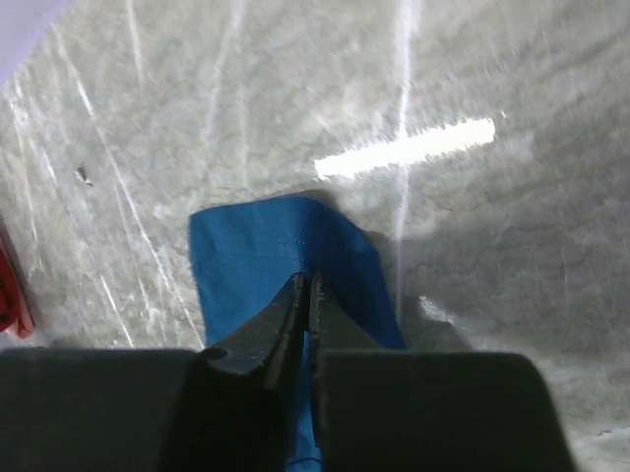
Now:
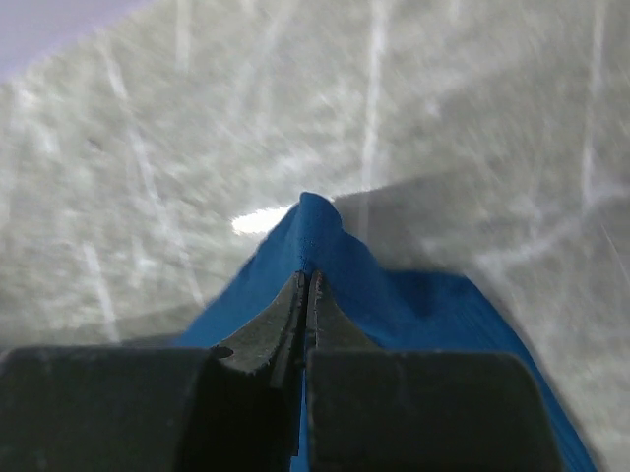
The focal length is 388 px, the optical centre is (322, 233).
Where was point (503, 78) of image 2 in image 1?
out of view
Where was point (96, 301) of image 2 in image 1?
[121, 337]
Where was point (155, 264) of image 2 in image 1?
[161, 313]
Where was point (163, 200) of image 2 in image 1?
[155, 244]
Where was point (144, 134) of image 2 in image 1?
[122, 162]
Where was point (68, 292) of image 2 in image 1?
[98, 322]
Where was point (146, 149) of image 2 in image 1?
[127, 184]
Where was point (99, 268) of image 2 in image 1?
[116, 306]
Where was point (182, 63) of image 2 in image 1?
[140, 68]
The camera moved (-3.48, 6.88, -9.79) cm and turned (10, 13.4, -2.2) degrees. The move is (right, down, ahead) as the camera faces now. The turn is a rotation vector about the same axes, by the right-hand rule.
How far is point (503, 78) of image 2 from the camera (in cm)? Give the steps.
Same point in image 1: out of view, so can't triangulate
Depth ≈ 20.5 cm
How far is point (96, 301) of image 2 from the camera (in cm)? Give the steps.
Same point in image 1: (121, 337)
Lens distortion: small
Without the rotation = (121, 337) rotated by (-10, -13.4, 2.2) degrees = (-41, 429)
Shift in x = -41 - 96 = -137 px
Pixels from centre = -41 - 322 = -363 px
Depth = (focal length * move right - pixels from centre * move ahead) / shift = (388 * (-3.48) - (-363) * (-9.79)) / (-137) = (-1350.24 - 3553.77) / (-137) = -4904.01 / (-137) = 35.8 cm
